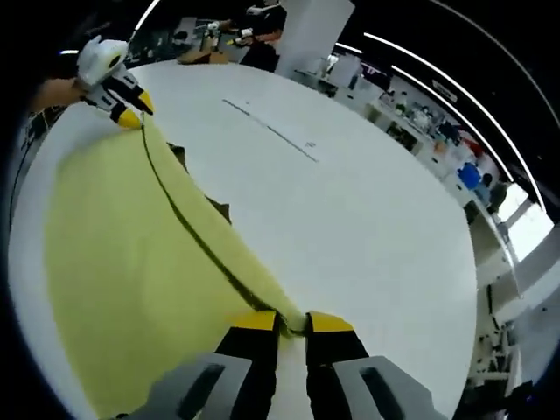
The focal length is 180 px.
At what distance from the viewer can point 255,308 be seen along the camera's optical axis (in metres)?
0.11

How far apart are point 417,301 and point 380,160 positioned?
32.4 cm

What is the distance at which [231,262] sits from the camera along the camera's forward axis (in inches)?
4.89

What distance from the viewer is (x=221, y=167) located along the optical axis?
0.20 metres

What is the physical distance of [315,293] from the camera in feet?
0.47

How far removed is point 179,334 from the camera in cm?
8.7

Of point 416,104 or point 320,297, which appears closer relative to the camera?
point 320,297

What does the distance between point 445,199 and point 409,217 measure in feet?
1.23

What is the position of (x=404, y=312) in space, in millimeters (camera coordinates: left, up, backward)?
(-124, -95, -156)

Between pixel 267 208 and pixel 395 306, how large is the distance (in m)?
0.17

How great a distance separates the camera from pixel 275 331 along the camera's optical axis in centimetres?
8.3

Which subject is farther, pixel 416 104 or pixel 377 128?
pixel 416 104

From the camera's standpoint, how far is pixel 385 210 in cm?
25.4

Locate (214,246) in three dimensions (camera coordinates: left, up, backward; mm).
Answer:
(54, -16, -128)

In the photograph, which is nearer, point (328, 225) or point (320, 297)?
point (320, 297)

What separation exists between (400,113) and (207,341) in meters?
5.48

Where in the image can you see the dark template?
(224,210)

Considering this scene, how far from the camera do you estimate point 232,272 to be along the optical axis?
12.1cm
